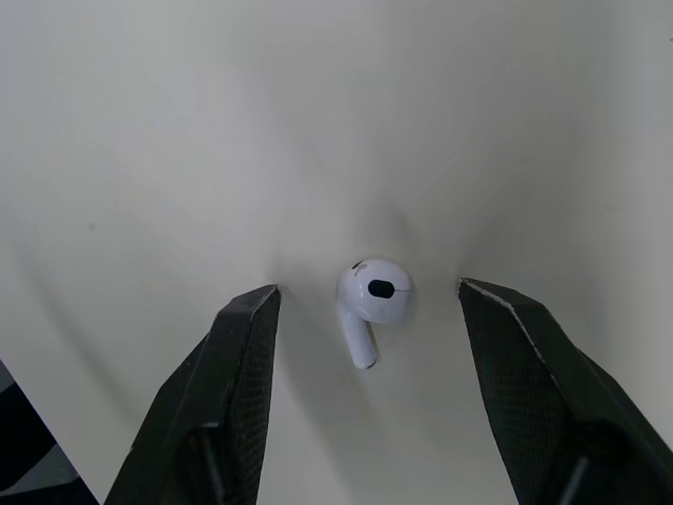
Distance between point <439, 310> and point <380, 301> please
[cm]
1.6 cm
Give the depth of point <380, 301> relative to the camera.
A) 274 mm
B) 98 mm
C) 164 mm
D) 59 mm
B)
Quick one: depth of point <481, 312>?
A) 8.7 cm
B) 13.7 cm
A)
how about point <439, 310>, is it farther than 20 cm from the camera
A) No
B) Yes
A)
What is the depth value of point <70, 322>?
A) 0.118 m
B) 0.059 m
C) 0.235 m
A)
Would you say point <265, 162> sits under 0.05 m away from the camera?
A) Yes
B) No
B)
